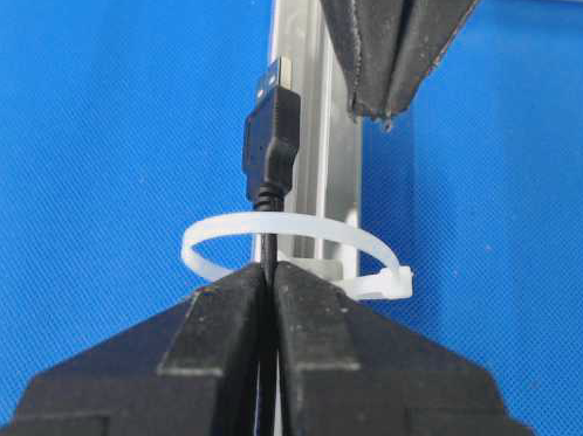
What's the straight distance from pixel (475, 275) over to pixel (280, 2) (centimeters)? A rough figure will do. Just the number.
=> 11
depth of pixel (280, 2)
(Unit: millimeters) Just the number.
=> 248
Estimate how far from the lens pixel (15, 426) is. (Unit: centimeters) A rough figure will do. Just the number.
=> 8
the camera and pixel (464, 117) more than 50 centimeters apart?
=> No
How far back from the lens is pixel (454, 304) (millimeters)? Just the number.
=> 235
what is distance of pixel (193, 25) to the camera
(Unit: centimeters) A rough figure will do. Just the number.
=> 28
